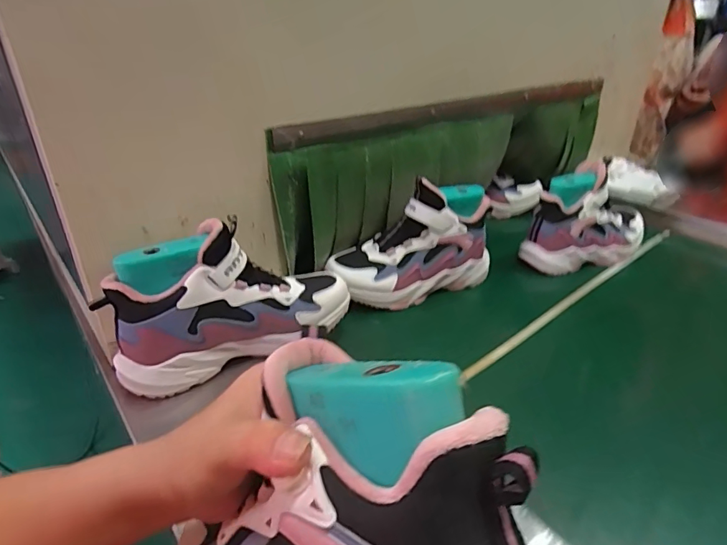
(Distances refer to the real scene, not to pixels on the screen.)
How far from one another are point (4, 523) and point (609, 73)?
1.208m

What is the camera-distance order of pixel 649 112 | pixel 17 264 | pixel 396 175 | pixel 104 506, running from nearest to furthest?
pixel 104 506 < pixel 396 175 < pixel 649 112 < pixel 17 264

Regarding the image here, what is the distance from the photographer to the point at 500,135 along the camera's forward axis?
0.816 metres

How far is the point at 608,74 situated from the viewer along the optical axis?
1026mm

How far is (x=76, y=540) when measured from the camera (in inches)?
10.94

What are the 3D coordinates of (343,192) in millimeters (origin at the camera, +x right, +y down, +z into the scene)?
(-28, -115, 672)

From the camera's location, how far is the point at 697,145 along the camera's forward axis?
1213 millimetres

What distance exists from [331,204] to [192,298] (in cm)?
23.5

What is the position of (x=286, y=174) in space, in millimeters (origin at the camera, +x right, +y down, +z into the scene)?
(-97, -122, 584)

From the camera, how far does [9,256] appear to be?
85.50 inches

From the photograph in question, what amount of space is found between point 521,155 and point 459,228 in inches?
13.25

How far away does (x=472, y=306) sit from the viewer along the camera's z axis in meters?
0.755

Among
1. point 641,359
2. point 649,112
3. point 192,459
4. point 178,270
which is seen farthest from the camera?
point 649,112

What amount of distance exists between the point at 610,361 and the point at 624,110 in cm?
80.2

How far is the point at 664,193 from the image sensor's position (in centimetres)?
102.0

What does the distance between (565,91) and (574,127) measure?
123 millimetres

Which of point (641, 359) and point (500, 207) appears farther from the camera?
point (500, 207)

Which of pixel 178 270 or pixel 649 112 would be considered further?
pixel 649 112

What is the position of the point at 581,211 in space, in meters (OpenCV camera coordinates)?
(0.356, -0.101, 0.775)

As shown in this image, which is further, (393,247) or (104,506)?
(393,247)

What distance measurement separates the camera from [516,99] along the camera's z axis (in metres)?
0.832

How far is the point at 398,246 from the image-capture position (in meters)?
0.694

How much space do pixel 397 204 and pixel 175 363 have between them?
1.331 ft
